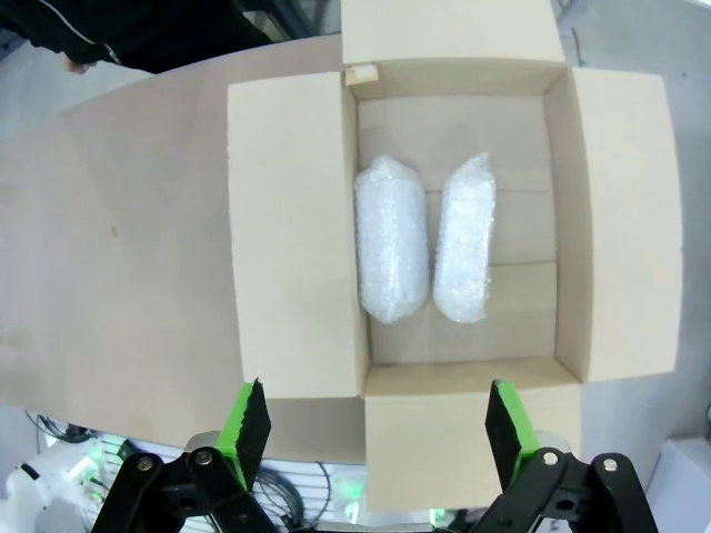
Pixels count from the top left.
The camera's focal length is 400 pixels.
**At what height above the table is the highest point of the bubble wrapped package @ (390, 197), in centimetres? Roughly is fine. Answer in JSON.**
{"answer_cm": 9}

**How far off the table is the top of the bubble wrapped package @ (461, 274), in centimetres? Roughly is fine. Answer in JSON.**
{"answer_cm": 9}

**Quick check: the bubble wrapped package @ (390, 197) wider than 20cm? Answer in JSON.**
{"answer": false}

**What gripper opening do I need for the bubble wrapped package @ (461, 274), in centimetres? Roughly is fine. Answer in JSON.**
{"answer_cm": 5}

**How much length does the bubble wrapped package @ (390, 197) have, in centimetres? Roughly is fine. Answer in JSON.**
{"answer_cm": 17}

